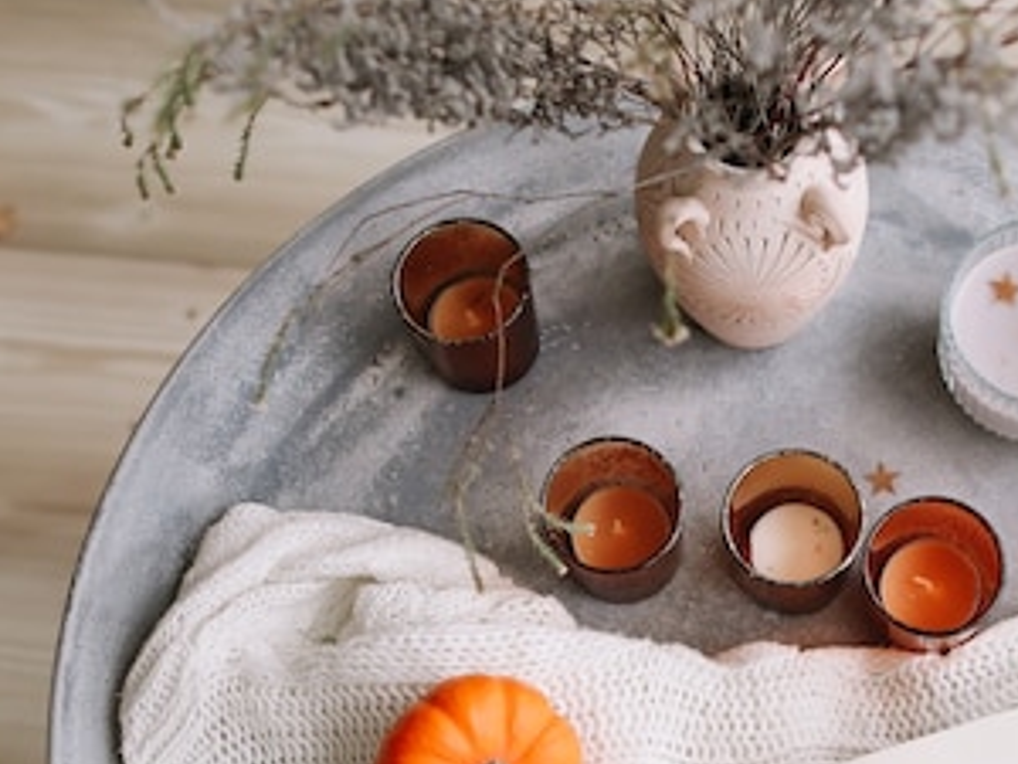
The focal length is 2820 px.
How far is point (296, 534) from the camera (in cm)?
107.1
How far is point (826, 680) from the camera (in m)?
1.048
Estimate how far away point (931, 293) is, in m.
1.146
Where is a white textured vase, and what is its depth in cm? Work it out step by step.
Position in the image: (748, 235)
Opposite edges: (636, 208), (853, 259)
Span in the image = √((853 - 636)² + (259 - 208)²) = 223 px
Real span ≈ 8.0 cm
Depth = focal length · real span / span in the image = 2820 · 8.0 / 223 = 101.2 cm
